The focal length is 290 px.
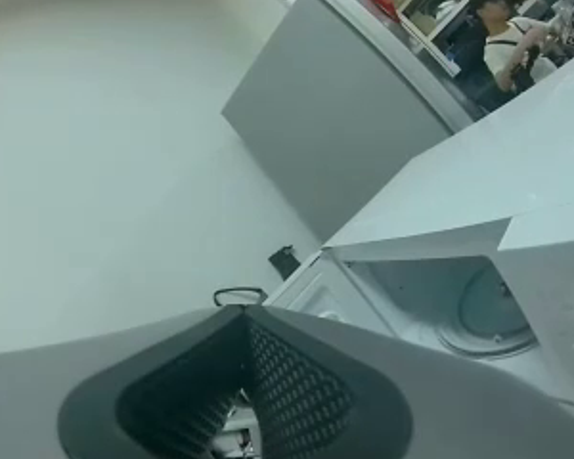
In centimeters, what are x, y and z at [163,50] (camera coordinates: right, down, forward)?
(-54.9, -78.7, 105.2)

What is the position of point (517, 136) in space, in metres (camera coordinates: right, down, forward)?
(0.233, -0.079, 0.242)

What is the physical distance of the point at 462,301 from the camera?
1.493 feet

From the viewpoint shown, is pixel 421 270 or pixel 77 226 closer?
pixel 421 270

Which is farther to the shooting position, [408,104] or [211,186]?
[211,186]

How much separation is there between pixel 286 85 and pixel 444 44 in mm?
3018

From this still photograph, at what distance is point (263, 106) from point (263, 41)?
0.812 metres

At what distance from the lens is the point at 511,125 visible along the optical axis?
0.274 meters

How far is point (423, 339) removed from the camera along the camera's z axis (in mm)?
459

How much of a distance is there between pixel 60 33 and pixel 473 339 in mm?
1625

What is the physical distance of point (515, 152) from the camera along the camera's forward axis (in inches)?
8.80

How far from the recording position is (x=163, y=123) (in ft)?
3.118

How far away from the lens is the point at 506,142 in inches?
10.04

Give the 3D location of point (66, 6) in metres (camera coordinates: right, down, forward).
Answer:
(-1.049, -1.015, 0.865)

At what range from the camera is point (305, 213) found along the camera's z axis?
0.918 meters

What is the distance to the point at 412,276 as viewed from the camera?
0.510 meters

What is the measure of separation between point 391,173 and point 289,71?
0.385m

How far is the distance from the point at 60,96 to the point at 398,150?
3.706 feet

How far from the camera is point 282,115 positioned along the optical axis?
79.3 cm

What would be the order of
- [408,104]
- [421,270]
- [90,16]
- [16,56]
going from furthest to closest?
[90,16]
[16,56]
[408,104]
[421,270]

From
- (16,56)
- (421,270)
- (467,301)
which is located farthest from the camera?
(16,56)

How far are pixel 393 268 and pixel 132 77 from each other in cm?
112.6

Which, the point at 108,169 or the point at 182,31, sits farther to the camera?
the point at 182,31
